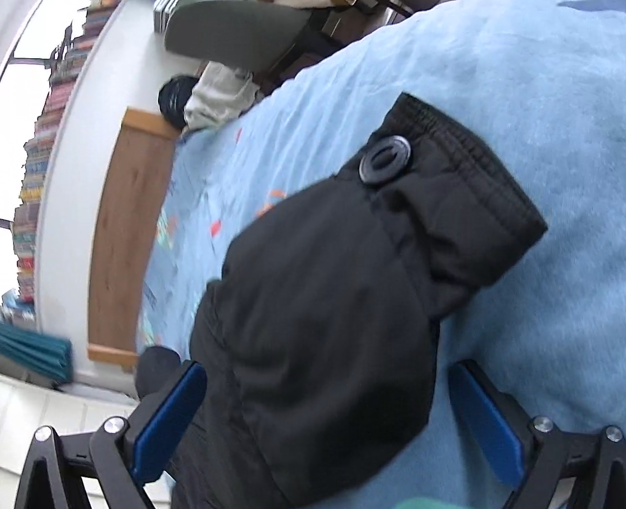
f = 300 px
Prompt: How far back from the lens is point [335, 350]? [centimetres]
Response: I'd estimate 8.6 centimetres.

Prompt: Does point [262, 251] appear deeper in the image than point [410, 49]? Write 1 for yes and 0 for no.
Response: 0

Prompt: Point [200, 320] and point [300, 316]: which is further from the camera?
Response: My answer is point [200, 320].

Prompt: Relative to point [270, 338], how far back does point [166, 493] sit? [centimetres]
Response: Around 92.3 centimetres deeper.

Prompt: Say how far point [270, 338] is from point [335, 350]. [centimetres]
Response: My estimate is 3.3 centimetres.

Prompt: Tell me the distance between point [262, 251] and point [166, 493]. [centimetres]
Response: About 172.8 centimetres, straight-line.

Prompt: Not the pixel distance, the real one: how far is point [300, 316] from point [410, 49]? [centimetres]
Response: I'd say 17.9 centimetres.

